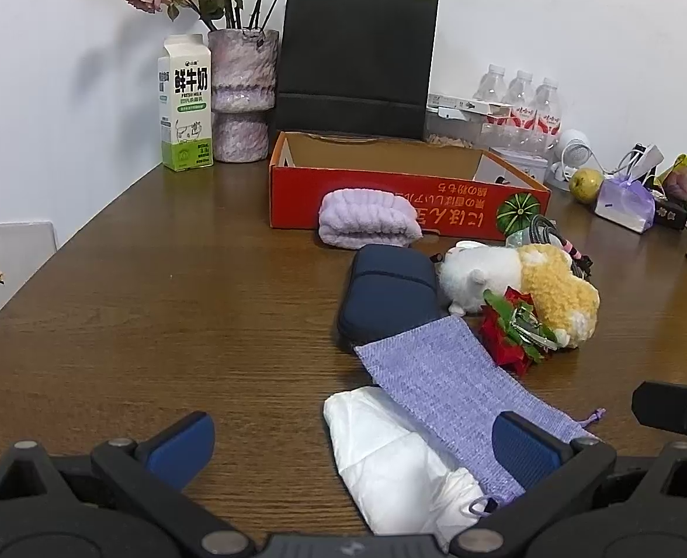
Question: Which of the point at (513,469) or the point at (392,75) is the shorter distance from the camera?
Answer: point at (513,469)

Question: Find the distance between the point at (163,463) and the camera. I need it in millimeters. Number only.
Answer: 101

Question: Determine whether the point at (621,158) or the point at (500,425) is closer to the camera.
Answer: point at (500,425)

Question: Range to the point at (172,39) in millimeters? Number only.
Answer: 599

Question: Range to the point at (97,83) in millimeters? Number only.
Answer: 742

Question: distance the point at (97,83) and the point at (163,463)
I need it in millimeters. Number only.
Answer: 918

